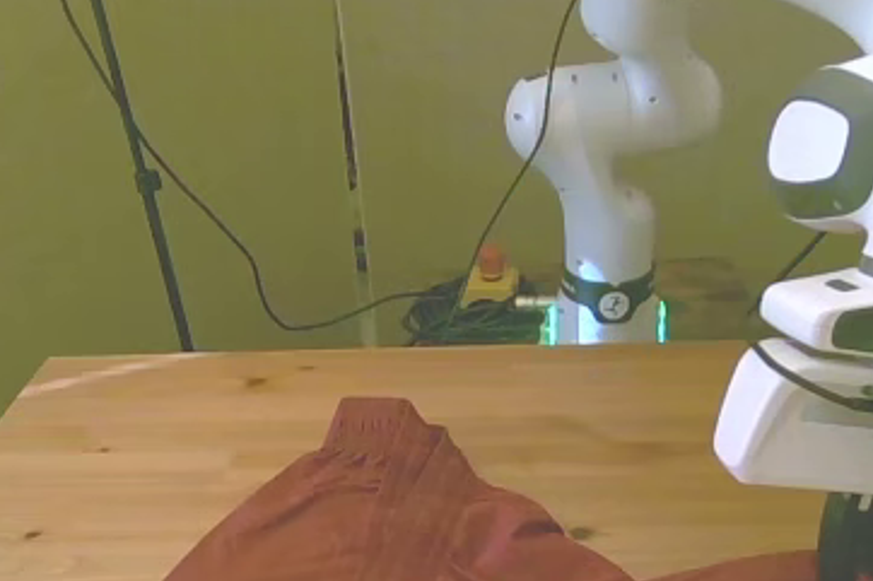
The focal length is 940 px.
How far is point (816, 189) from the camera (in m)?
0.51
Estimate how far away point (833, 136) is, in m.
0.50
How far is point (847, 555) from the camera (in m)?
0.53
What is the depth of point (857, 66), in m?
0.51
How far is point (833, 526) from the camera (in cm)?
53.4
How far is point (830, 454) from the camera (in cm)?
49.6
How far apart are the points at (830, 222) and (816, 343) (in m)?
0.11
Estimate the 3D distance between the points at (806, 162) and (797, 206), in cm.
2.9
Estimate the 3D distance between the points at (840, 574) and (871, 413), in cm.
9.9
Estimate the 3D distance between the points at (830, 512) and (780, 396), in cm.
10.2
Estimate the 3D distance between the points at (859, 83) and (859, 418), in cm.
17.7
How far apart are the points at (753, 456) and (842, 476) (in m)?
0.05
